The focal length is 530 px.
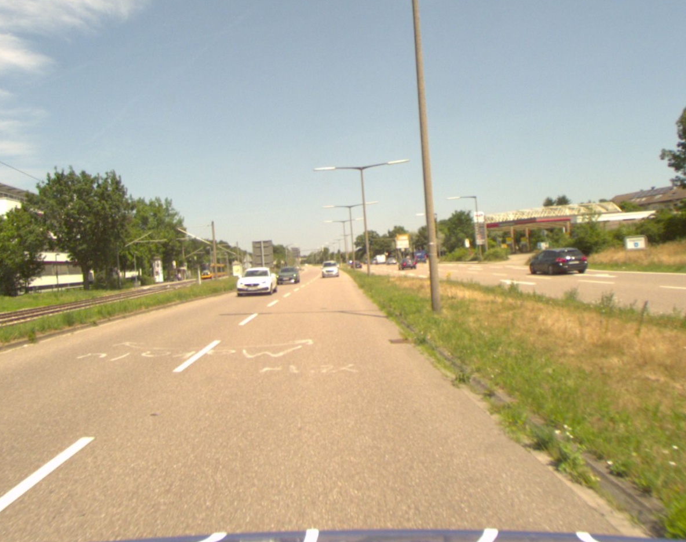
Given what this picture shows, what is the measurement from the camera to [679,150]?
37.9m

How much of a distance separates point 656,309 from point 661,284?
7.00 metres

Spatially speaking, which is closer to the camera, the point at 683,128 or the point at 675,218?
the point at 683,128

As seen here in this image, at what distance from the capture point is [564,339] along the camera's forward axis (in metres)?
8.69

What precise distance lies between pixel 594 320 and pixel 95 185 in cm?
5672

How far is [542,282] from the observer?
26.0m

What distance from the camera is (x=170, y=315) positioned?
1756cm

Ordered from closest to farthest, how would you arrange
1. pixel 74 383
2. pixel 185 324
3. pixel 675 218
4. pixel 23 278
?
pixel 74 383, pixel 185 324, pixel 675 218, pixel 23 278

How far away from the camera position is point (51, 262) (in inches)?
2753

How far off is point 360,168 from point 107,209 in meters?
28.3

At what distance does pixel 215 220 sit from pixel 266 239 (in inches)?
268

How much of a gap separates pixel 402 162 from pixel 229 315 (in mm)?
27050

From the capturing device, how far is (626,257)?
31917 mm

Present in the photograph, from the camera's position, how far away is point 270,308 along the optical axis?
19.2 metres

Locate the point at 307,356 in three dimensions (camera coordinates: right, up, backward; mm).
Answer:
(-686, -1524, -9445)

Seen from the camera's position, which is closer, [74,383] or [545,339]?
[74,383]

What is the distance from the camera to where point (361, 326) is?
1356 centimetres

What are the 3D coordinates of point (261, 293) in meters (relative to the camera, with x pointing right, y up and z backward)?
(-4.30, -1.14, -26.64)

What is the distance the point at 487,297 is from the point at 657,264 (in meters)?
15.4

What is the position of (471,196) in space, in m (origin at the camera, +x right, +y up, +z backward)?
(16.27, 9.72, -69.56)

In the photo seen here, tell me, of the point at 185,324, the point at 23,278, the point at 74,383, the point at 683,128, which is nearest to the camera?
the point at 74,383

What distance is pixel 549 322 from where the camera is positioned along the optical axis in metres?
10.4

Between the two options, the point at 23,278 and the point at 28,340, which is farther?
the point at 23,278
